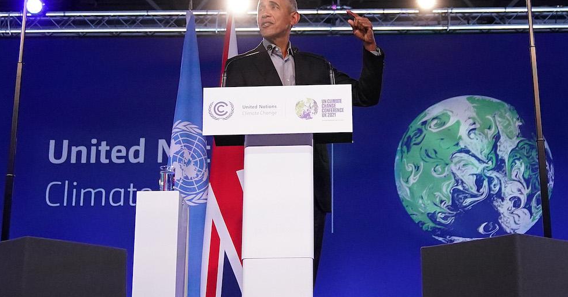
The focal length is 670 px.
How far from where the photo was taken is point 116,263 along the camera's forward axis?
2.32m

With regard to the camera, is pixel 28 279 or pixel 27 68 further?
pixel 27 68

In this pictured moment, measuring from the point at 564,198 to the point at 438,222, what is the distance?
3.17 feet

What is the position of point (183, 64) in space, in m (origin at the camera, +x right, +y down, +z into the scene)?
(-0.71, -0.60, 4.75)

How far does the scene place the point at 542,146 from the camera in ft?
9.62

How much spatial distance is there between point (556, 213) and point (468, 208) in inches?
25.8

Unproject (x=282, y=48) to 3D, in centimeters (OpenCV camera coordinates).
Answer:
(-1, -43, 287)

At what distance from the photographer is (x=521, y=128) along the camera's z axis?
5.06 meters

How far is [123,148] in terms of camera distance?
5.25 m

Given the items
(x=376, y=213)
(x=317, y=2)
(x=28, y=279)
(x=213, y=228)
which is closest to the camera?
(x=28, y=279)

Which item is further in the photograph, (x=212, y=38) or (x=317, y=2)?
(x=317, y=2)

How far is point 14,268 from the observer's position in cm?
200

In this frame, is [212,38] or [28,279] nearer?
[28,279]

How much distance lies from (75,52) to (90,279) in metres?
3.60

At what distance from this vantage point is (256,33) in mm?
5338

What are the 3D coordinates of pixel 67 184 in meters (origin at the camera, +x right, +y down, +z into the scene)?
(-1.65, 0.28, 5.17)

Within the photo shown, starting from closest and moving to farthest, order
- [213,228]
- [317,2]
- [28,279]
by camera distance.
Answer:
[28,279], [213,228], [317,2]

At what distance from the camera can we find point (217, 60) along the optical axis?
5344 mm

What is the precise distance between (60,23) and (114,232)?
1874 millimetres

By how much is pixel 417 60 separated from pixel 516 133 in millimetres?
954

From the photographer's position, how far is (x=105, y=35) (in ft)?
17.9

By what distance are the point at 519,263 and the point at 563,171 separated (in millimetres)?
3448

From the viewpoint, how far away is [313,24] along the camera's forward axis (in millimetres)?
5324
